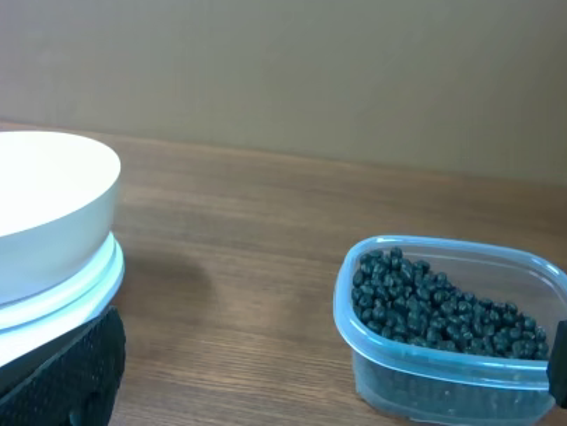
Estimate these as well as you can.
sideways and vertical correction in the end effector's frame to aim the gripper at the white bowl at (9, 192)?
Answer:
Move 27.8 centimetres left and 9.7 centimetres down.
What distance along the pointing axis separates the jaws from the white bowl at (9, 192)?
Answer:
It's 25.6 centimetres.
